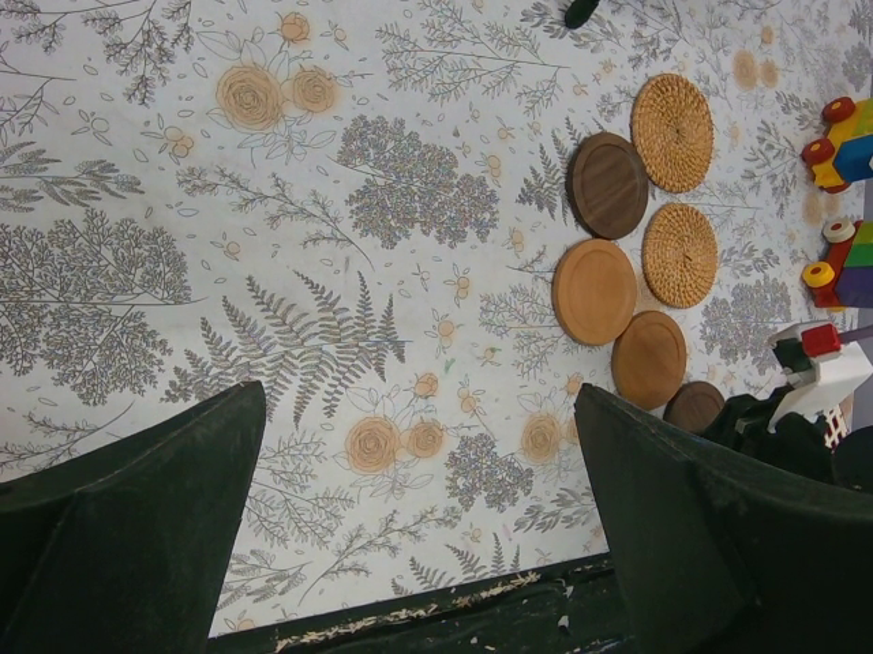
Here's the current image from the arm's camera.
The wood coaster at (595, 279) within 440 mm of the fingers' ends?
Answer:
yes
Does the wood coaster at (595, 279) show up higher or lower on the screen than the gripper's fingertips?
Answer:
higher
